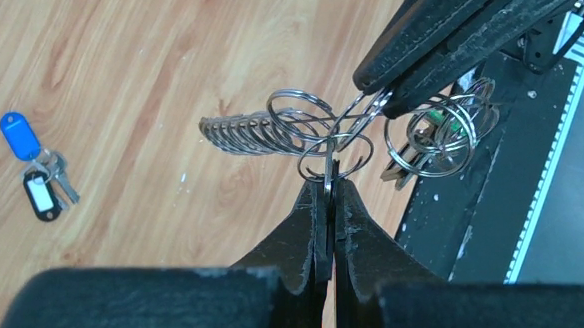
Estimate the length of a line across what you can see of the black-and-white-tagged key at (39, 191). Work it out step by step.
True size: about 4.9 cm
Edge pixels: (28, 171), (54, 218)
Size in pixels = sqrt((54 - 28)^2 + (218 - 171)^2) = 54 px
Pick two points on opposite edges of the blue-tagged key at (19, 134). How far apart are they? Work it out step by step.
True size: about 4.9 cm
Edge pixels: (7, 113), (33, 159)
Size in pixels = sqrt((33 - 7)^2 + (159 - 113)^2) = 53 px
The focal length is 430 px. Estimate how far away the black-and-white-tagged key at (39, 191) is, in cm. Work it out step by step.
Depth = focal length * true size / size in pixels = 430 * 4.9 / 54 = 39.0 cm
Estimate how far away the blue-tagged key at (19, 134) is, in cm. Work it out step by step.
Depth = focal length * true size / size in pixels = 430 * 4.9 / 53 = 39.8 cm
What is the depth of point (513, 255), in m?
0.437
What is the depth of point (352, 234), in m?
0.094
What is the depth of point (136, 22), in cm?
41.6
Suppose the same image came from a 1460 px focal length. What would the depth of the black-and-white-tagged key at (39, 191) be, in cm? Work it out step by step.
Depth = focal length * true size / size in pixels = 1460 * 4.9 / 54 = 132.5 cm
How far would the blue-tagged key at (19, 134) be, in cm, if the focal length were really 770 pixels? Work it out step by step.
Depth = focal length * true size / size in pixels = 770 * 4.9 / 53 = 71.2 cm
